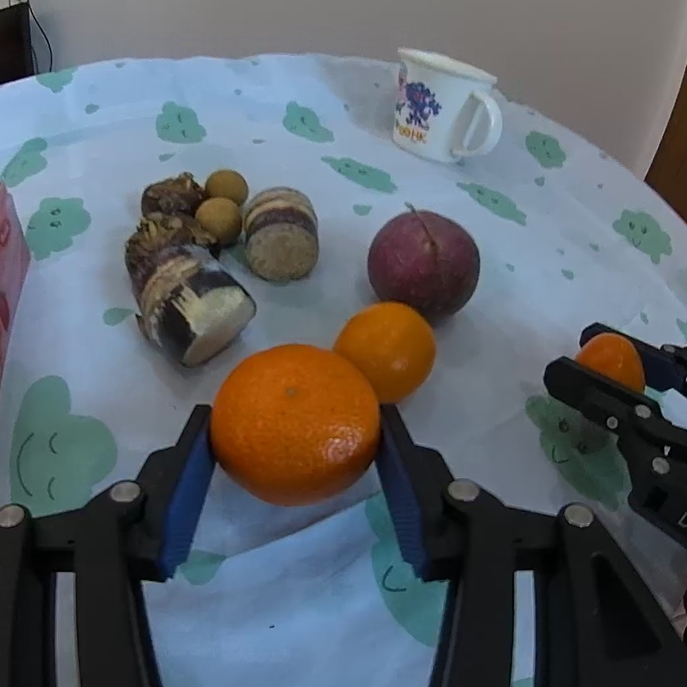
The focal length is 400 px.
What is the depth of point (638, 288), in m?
0.240
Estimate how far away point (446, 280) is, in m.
0.156
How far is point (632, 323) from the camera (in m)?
0.209
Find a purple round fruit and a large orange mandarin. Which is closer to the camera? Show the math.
Purple round fruit: at (424, 262), depth ≈ 15.5 cm
Large orange mandarin: at (293, 416), depth ≈ 9.5 cm
Comparison: 9.5 < 15.5
Closer: large orange mandarin
